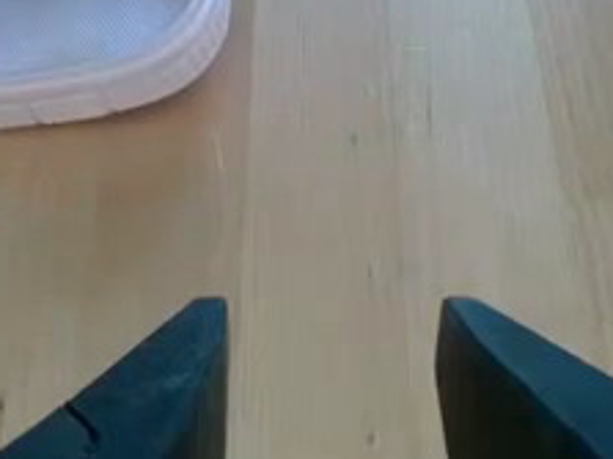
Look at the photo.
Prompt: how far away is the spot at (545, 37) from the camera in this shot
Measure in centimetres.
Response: The spot at (545, 37) sits about 30.6 cm away.

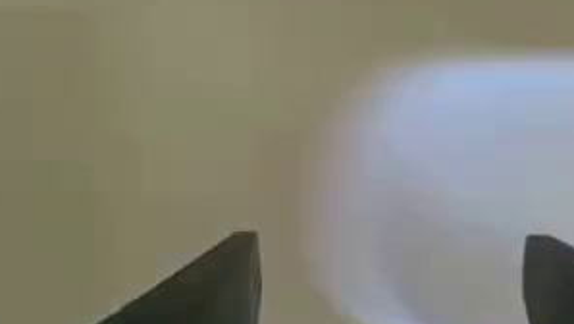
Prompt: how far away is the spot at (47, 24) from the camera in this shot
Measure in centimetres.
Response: The spot at (47, 24) sits about 17.9 cm away.

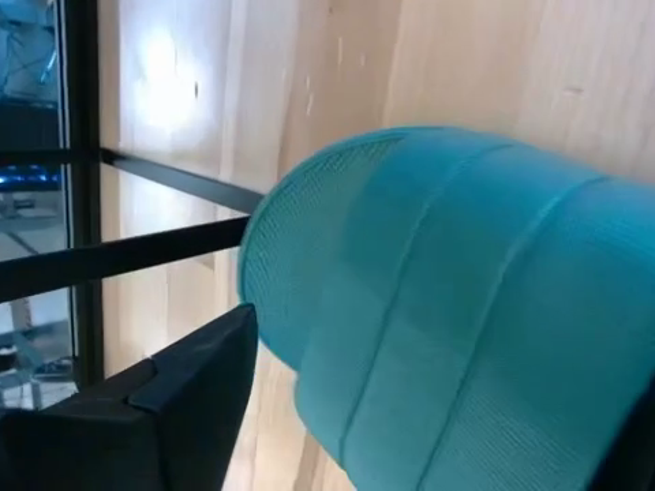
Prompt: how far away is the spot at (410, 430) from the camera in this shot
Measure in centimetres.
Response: The spot at (410, 430) sits about 9.7 cm away.

